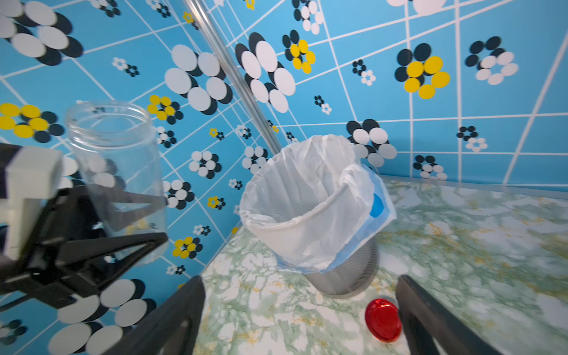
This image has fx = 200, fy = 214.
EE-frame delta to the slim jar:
left by 0.16 meters, up by 0.04 meters and forward by 0.09 meters
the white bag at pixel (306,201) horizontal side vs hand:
right
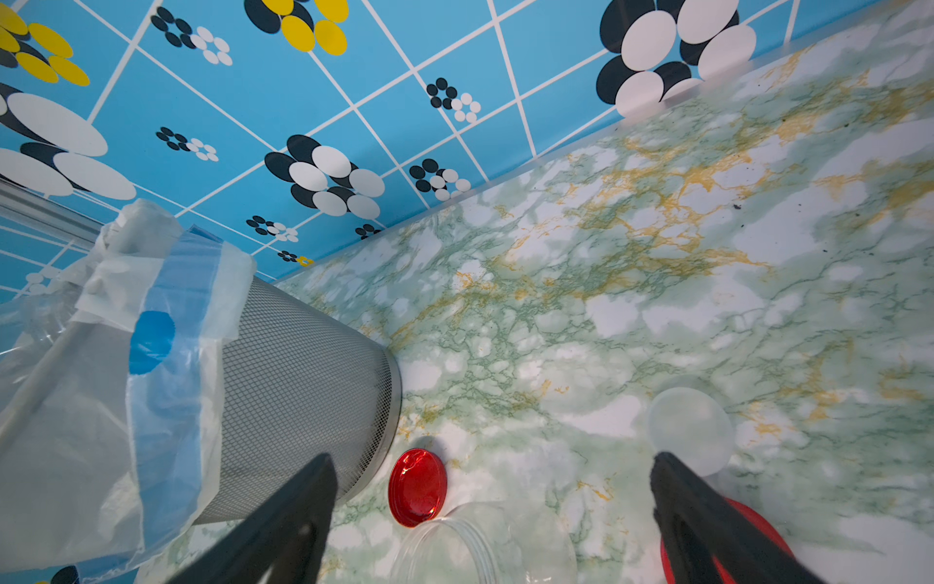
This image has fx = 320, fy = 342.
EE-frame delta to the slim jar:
left by 0.01 meters, down by 0.10 meters and forward by 0.03 meters
